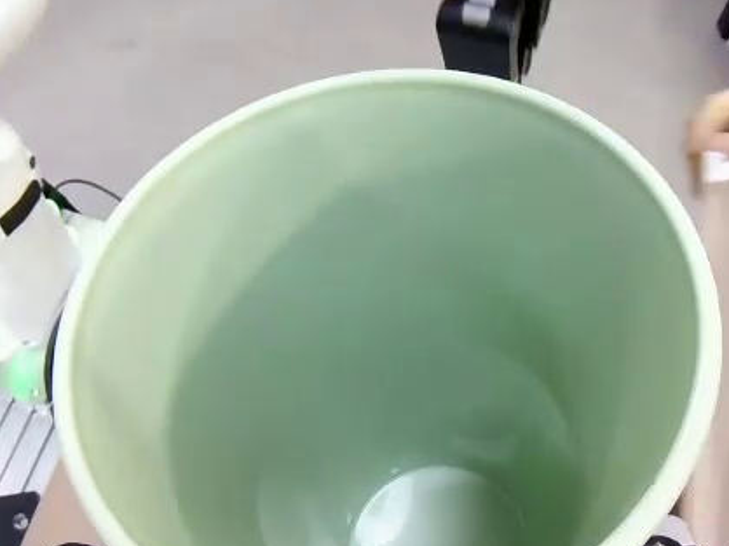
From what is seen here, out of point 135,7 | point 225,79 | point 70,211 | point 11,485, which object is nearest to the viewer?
point 11,485

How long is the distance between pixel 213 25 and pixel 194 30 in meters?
0.076

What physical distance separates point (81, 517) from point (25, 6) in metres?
0.392

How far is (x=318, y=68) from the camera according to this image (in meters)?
2.070

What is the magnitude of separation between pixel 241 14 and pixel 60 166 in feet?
3.047

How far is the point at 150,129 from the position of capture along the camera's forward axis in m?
1.852

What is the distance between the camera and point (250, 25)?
7.203 ft

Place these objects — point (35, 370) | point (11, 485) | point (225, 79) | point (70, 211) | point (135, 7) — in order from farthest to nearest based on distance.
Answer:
point (135, 7) → point (225, 79) → point (70, 211) → point (35, 370) → point (11, 485)

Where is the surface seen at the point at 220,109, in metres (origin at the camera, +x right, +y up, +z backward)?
(-0.457, 0.514, -1.919)

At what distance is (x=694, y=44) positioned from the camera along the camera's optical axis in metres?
2.488

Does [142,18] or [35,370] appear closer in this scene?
[35,370]

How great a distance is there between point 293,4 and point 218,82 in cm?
55.1

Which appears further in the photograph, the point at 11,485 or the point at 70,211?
the point at 70,211

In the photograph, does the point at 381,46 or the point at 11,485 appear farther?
the point at 381,46

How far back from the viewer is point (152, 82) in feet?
6.489

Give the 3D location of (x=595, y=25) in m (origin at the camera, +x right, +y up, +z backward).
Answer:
(0.973, 1.065, -2.438)

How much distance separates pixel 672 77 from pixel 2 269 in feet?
8.208

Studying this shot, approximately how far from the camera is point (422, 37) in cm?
223.5

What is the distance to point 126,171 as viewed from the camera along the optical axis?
1.749 m

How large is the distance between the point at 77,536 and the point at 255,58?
1.926 m

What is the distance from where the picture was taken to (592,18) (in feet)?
8.102

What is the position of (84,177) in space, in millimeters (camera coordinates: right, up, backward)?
(-826, 280, -1728)

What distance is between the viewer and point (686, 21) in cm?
260.4
